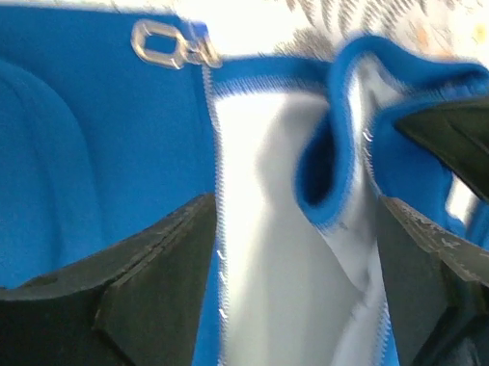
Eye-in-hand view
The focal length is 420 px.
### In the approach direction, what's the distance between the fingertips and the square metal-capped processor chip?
Can't see any square metal-capped processor chip

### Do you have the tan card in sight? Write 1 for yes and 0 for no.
0

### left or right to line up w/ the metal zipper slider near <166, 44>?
Left

